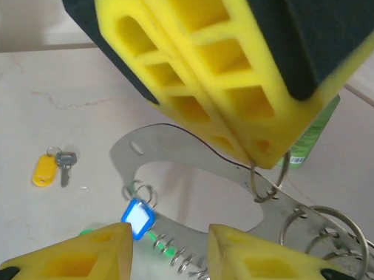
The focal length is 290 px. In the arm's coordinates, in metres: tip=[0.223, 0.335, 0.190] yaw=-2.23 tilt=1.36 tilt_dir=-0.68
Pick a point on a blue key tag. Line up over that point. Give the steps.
Blue key tag: pixel (137, 216)
Going straight down, the gripper lands at: (171, 237)
Offset right in the picture ≈ -0.011 m
Offset up in the picture ≈ 0.070 m
Picture right, in the arm's axes = (cos(yaw), sin(yaw)) = (cos(-2.23), sin(-2.23)) = (-0.612, -0.790)
Picture up, in the arm's axes = (-sin(yaw), cos(yaw)) = (0.790, -0.612)
Move = offset right × picture right + offset up × picture up = -0.011 × (-0.612, -0.790) + 0.070 × (0.790, -0.612) = (0.062, -0.034) m
New position = tip + move = (0.223, 0.335) + (0.062, -0.034) = (0.285, 0.301) m
Distance to move = √(0.062² + (-0.034)²) = 0.071 m
Lined up to begin with (within 0.02 m)? 0.071 ≥ 0.02, so no
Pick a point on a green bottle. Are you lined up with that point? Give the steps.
Green bottle: pixel (316, 134)
Going straight down, the gripper lands at: (171, 237)
Offset right in the picture ≈ 0.190 m
Offset up in the picture ≈ 0.219 m
Picture right, in the arm's axes = (cos(yaw), sin(yaw)) = (cos(-2.23), sin(-2.23)) = (-0.612, -0.790)
Picture up, in the arm's axes = (-sin(yaw), cos(yaw)) = (0.790, -0.612)
Move = offset right × picture right + offset up × picture up = 0.190 × (-0.612, -0.790) + 0.219 × (0.790, -0.612) = (0.057, -0.284) m
New position = tip + move = (0.223, 0.335) + (0.057, -0.284) = (0.280, 0.051) m
Distance to move = √(0.057² + (-0.284)²) = 0.290 m
Lined up (within 0.02 m)? 0.290 ≥ 0.02, so no
